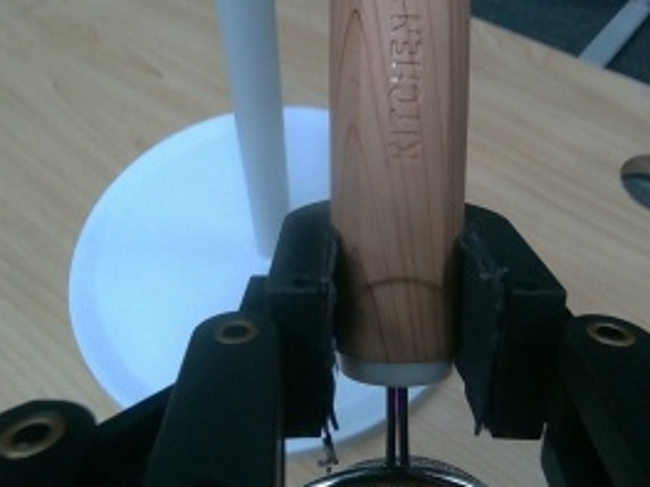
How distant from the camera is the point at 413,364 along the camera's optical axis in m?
0.093

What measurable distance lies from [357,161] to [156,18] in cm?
39.7

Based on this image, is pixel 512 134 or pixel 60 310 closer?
pixel 60 310

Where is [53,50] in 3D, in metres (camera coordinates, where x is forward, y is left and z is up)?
(0.403, 0.205, 0.146)

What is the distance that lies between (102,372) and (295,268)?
199 mm

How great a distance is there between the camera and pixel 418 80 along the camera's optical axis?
0.288 feet

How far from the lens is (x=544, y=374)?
0.254 feet

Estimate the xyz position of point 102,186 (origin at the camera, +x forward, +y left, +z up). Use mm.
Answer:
(326, 134, 35)

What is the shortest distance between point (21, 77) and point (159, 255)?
0.211 meters

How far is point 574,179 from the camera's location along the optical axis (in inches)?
12.46

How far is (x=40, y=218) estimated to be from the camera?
1.027 ft

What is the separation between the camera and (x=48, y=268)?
0.965 feet

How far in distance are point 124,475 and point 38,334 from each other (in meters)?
0.239

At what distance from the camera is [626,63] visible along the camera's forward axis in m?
1.302

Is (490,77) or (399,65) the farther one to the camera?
(490,77)

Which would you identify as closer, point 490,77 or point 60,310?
point 60,310

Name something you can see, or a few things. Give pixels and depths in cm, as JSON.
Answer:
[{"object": "wooden handle", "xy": [399, 114], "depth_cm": 8.8}]

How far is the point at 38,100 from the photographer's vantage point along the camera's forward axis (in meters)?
0.372
